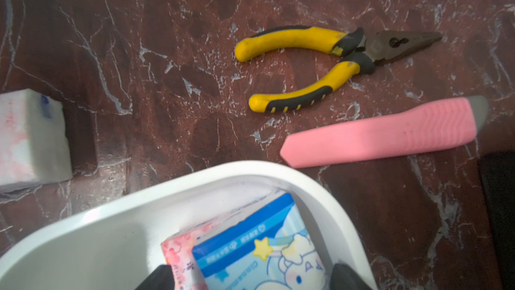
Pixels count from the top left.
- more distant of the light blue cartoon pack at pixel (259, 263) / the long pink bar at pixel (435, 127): the long pink bar
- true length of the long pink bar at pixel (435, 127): 5.5 in
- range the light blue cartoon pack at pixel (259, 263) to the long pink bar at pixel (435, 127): 6.1 in
